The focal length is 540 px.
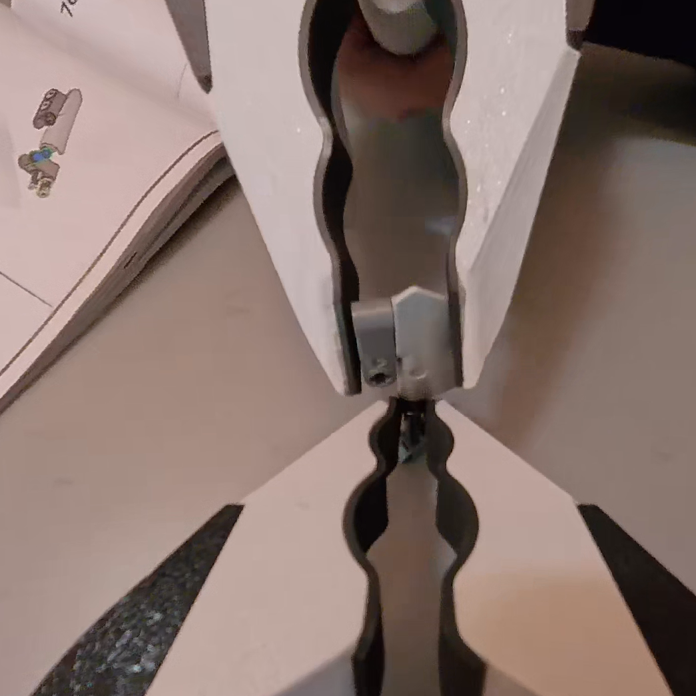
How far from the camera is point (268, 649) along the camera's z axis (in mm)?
66

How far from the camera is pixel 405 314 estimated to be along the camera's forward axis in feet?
0.360

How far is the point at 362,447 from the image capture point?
11.1 centimetres

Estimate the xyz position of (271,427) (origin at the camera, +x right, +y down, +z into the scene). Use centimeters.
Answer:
(-2.3, 2.6, 16.7)

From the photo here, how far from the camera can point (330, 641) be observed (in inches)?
2.61

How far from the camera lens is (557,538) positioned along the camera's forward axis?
0.081 metres

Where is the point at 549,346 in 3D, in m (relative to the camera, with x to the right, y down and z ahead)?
(0.067, 0.000, 0.175)

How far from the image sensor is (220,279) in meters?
0.197

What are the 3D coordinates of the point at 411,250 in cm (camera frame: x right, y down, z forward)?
(2.4, -3.2, 19.8)

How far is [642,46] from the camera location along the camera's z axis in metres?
0.208

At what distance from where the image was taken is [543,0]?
0.354ft

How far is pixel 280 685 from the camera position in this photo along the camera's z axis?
0.061 metres
